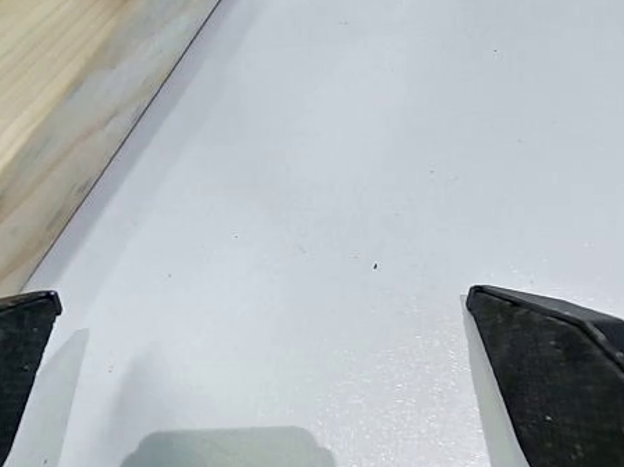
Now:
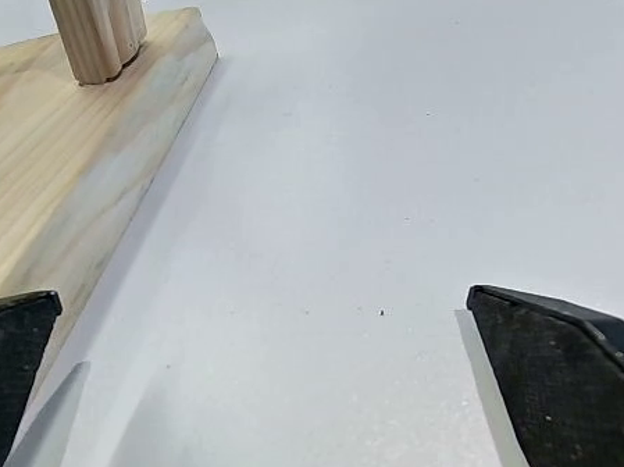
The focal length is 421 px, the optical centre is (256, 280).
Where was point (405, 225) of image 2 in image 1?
[406, 156]
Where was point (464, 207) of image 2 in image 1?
[471, 146]
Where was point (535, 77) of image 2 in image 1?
[601, 7]
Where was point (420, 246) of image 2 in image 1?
[414, 180]
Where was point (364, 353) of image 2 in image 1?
[329, 273]
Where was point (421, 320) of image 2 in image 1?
[390, 251]
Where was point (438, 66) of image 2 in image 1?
out of view
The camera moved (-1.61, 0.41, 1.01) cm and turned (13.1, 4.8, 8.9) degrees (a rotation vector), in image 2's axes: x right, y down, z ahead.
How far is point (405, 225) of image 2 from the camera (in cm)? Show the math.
In image 1: (406, 156)
Lens distortion: small
With the camera's turn undone = (406, 156) rotated by (-13.1, -4.8, -8.9) degrees = (350, 240)
Shift in x = 350 - 405 = -55 px
Pixels from centre = 350 - 256 = 94 px
Depth = (focal length · move right - pixels from centre · move ahead) / shift = (421 · (-1.61) - 94 · 1.01) / (-55) = (-677.81 - 94.94) / (-55) = -772.75 / (-55) = 14.1 cm
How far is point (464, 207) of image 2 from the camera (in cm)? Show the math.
In image 1: (471, 146)
Lens distortion: small
With the camera's turn undone = (471, 146) rotated by (-13.1, -4.8, -8.9) degrees = (405, 223)
Shift in x = 405 - 464 = -59 px
Pixels from centre = 405 - 256 = 149 px
Depth = (focal length · move right - pixels from centre · move ahead) / shift = (421 · (-1.61) - 149 · 1.01) / (-59) = (-677.81 - 150.49) / (-59) = -828.3 / (-59) = 14.0 cm
